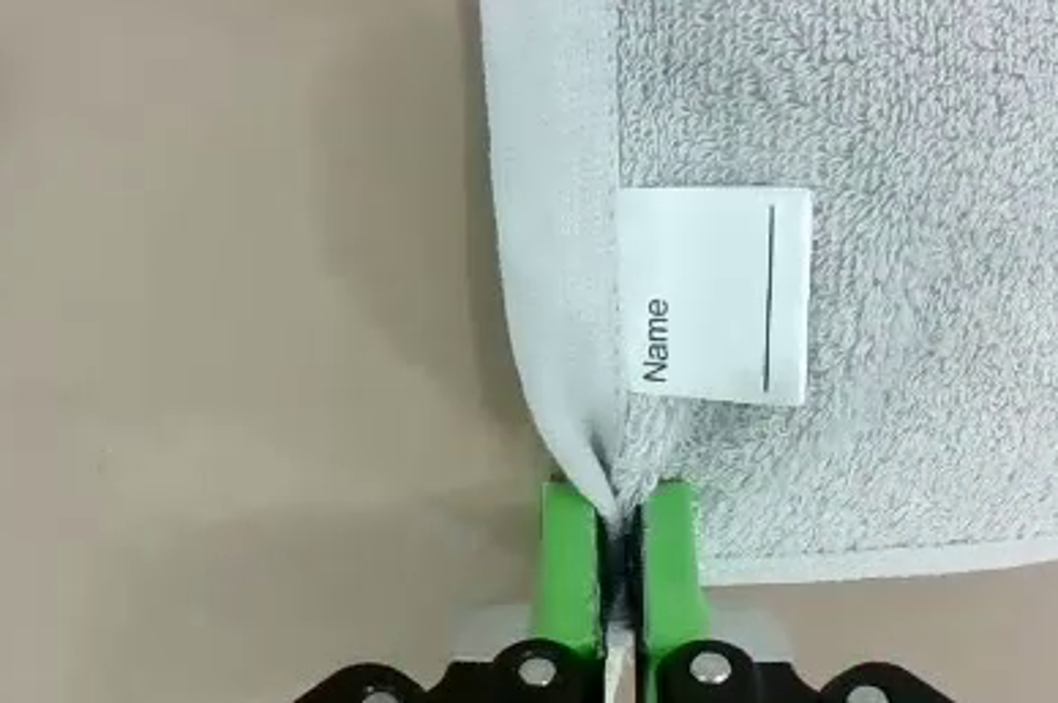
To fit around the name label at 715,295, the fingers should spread 2.8 cm.
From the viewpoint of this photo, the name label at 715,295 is 14.2 cm away.
